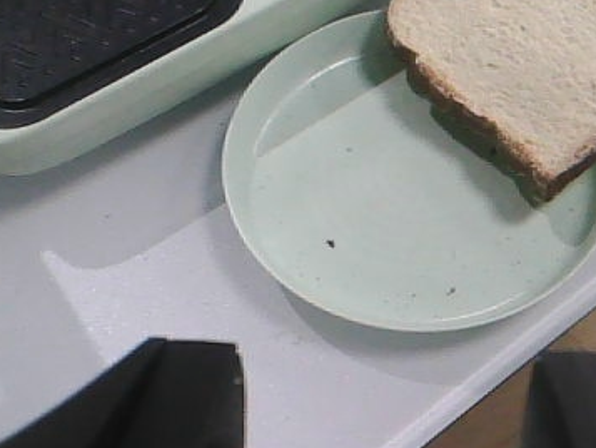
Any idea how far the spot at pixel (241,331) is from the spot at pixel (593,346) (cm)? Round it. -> approx 89 cm
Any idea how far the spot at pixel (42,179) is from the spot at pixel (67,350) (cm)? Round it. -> approx 9 cm
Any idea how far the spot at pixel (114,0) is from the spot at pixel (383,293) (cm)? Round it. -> approx 19 cm
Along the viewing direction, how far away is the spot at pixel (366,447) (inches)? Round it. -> It's about 13 in away.
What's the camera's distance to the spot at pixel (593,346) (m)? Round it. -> About 1.13 m from the camera.
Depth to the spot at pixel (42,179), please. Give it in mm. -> That's 416 mm.
